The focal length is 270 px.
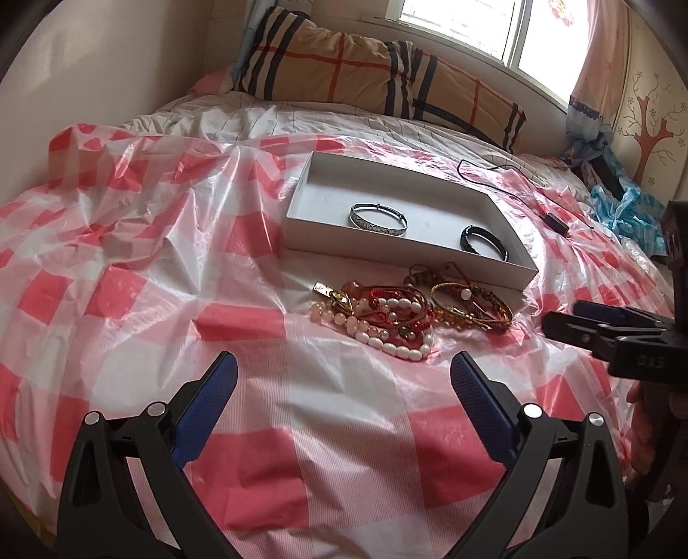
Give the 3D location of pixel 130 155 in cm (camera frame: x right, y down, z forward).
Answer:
(-30.0, -17.6, 25.5)

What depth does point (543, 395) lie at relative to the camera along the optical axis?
0.472 feet

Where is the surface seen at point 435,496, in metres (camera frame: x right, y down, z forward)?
(0.044, 0.103, 0.089)

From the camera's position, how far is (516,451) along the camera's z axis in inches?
2.06

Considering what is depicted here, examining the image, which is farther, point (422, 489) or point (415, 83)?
point (415, 83)

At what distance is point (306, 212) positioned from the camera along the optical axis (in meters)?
0.29

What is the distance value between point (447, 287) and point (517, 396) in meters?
0.13

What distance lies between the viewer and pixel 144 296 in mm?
146

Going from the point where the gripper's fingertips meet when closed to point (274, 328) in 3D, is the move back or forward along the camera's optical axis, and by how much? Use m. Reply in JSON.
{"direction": "forward", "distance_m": 0.025}

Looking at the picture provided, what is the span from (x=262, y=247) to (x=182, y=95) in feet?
3.31

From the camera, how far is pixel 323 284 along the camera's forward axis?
0.22 meters

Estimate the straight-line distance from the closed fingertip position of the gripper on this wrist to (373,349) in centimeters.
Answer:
3.9

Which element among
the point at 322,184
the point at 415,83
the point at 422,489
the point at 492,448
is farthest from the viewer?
the point at 415,83

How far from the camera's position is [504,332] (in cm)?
21.1

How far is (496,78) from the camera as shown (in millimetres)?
790

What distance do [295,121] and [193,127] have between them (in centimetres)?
27.8

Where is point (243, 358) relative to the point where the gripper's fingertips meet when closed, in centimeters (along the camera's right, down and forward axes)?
(-5.6, 1.0, 0.7)

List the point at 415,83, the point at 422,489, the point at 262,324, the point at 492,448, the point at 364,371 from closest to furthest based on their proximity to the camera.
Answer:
the point at 492,448
the point at 422,489
the point at 364,371
the point at 262,324
the point at 415,83

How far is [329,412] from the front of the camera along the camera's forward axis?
4.76 inches

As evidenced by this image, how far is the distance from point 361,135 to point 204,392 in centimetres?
68.1

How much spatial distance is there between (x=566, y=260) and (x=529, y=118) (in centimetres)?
110.1

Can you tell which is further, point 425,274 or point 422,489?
point 425,274

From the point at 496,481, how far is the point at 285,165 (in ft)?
1.49

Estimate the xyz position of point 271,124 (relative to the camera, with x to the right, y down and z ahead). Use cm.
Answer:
(-17.1, -37.8, 55.0)

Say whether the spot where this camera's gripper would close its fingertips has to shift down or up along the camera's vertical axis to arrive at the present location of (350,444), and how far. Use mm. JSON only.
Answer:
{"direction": "down", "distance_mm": 44}

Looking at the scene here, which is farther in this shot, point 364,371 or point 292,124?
point 292,124

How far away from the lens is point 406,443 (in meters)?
0.11
